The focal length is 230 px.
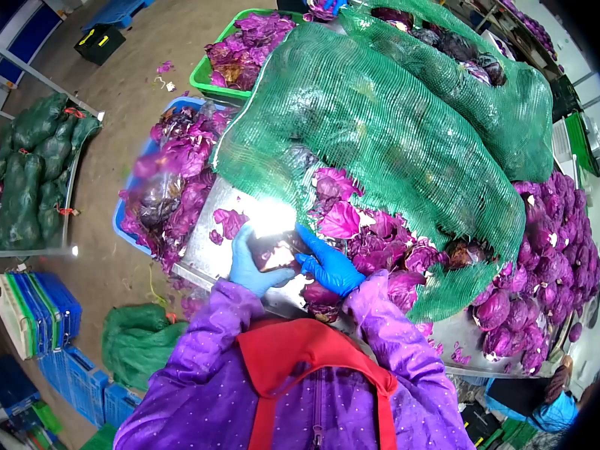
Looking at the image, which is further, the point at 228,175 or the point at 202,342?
the point at 228,175

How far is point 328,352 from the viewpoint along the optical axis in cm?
23.8

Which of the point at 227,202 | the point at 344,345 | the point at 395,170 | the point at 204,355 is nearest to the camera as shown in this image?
the point at 344,345

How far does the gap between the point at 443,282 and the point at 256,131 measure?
537 mm

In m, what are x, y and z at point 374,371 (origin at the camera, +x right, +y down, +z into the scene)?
(0.106, 0.196, 0.256)

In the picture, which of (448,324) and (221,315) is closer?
(221,315)

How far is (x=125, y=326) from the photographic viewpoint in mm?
1031

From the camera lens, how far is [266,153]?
45.8 cm

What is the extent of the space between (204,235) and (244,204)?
4.69 inches

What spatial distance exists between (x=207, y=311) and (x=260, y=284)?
4.19 inches

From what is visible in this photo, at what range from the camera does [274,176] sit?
48.4cm

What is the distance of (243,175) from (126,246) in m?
1.17

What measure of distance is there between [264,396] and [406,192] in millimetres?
479

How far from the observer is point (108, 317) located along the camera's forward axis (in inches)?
39.03

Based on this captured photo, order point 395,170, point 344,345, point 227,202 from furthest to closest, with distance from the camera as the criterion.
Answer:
point 227,202
point 395,170
point 344,345

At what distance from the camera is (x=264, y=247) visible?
41.3cm

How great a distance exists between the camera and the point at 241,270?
0.39m

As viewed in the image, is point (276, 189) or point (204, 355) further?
point (276, 189)

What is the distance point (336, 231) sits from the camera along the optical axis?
1.652 feet

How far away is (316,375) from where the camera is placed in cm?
23.5

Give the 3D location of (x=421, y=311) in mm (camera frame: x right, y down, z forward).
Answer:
(310, 214, 494)

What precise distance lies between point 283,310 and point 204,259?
219mm

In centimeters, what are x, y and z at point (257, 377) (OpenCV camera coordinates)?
(-4.2, 16.5, 20.8)
